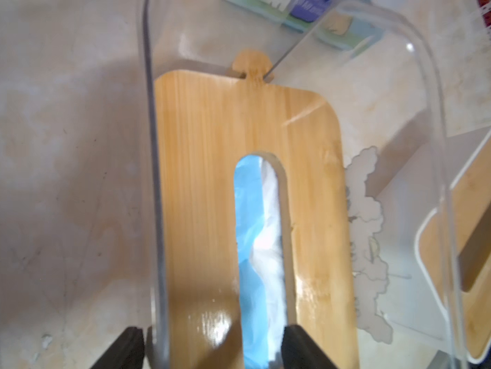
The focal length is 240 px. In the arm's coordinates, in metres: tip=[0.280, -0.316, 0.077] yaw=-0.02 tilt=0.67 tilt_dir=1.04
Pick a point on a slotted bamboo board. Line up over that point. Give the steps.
Slotted bamboo board: at (222, 118)
Spot straight below the gripper: (211, 340)
Gap right in the picture ~ 0.008 m
Gap up in the picture ~ 0.091 m
Picture right, in the arm's axes = (cos(yaw), sin(yaw)) = (cos(-0.02), sin(-0.02)) = (1.000, -0.020)
Picture up, in the arm's axes = (-sin(yaw), cos(yaw)) = (0.020, 1.000)
Move = gap right * picture right + gap up * picture up = 0.008 * (1.000, -0.020) + 0.091 * (0.020, 1.000) = (0.010, 0.091) m
Goal = tip + move = (0.280, -0.316) + (0.010, 0.091) = (0.290, -0.225) m
Length of the move = sqrt(0.010**2 + 0.091**2) = 0.092 m
Lined up before the move (within 0.02 m)? 0.092 >= 0.02, so no
